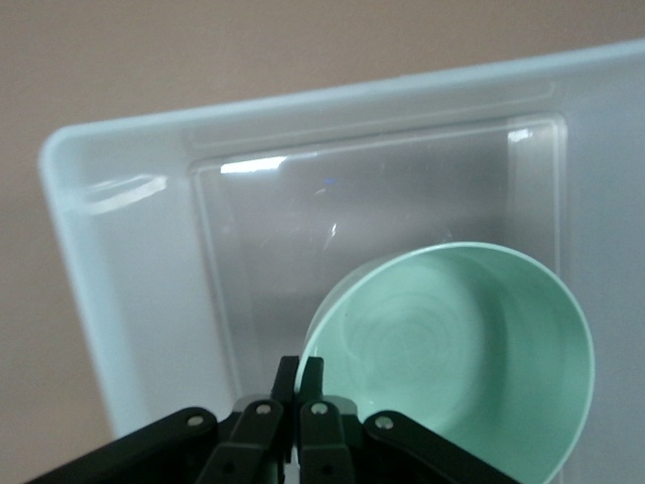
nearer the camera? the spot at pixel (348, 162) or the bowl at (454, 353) bowl at (454, 353)
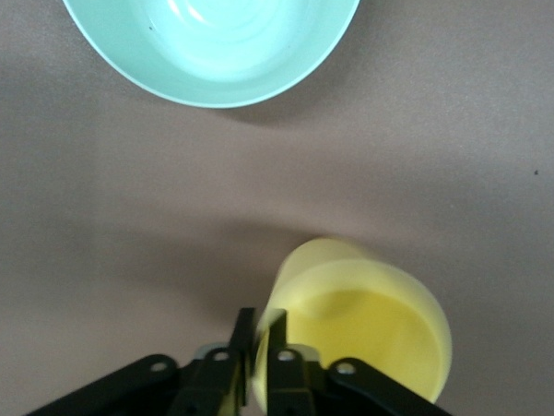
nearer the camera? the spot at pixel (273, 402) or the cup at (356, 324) spot at pixel (273, 402)
